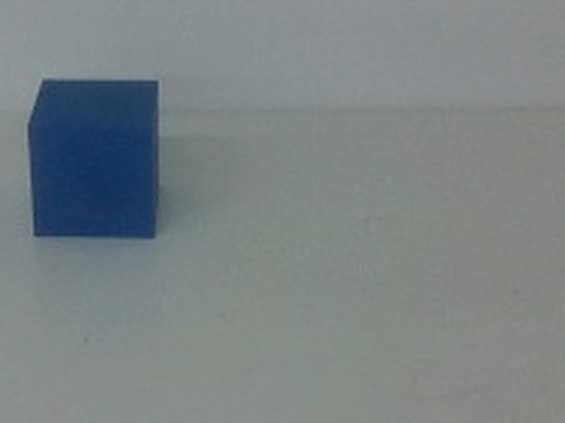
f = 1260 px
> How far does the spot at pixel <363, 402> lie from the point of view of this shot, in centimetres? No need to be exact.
43
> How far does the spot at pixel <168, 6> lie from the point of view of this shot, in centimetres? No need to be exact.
63
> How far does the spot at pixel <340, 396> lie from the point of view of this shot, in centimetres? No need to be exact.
44
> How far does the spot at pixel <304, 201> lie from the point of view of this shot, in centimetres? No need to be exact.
57
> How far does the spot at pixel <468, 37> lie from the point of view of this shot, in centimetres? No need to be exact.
65
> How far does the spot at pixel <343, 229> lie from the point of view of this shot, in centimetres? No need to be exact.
55
